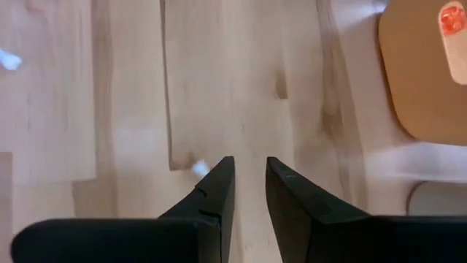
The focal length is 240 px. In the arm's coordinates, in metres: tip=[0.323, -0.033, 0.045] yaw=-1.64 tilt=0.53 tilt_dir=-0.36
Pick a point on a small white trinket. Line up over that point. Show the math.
Small white trinket: at (198, 169)
Going straight down, the gripper lands at: (233, 168)
Offset right in the image: about -0.023 m
Offset up in the image: about -0.002 m
Image right, in the arm's axes = (cos(yaw), sin(yaw)) = (cos(-1.64), sin(-1.64)) = (-0.069, -0.998)
Image up, in the arm's axes = (-sin(yaw), cos(yaw)) = (0.998, -0.069)
Move = offset right * image right + offset up * image up = -0.023 * (-0.069, -0.998) + (-0.002) * (0.998, -0.069) = (0.000, 0.023) m
Target = tip + move = (0.323, -0.033) + (0.000, 0.023) = (0.323, -0.010) m
Length of the move = sqrt(0.000^2 + 0.023^2) = 0.023 m
Lined up before moving (within 0.02 m)? 0.023 >= 0.02, so no
